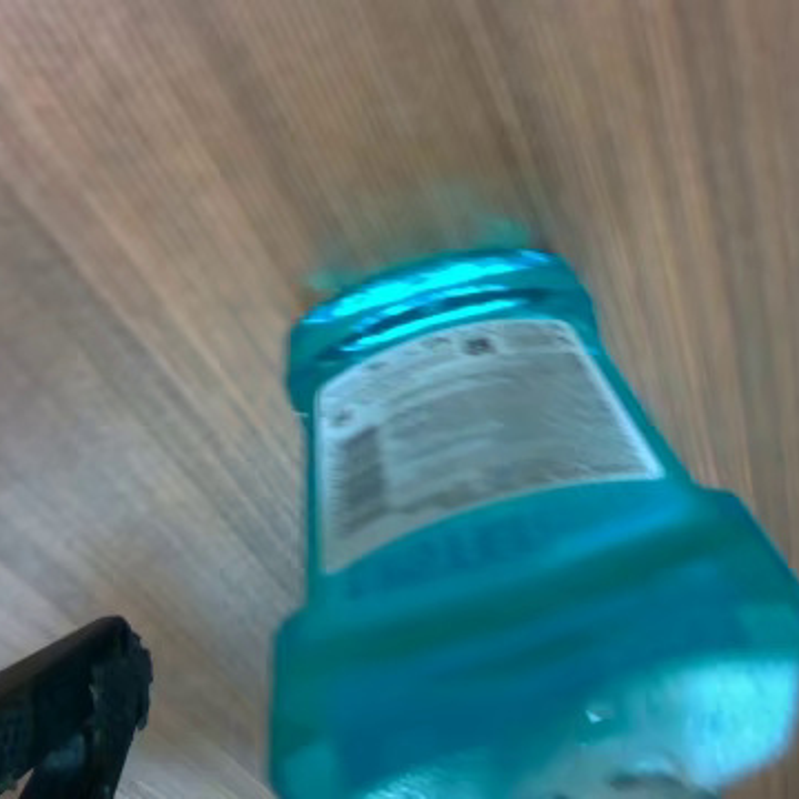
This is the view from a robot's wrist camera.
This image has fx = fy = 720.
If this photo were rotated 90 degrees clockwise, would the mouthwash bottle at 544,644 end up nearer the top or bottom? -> bottom
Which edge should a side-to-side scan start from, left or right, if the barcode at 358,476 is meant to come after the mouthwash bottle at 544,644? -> right
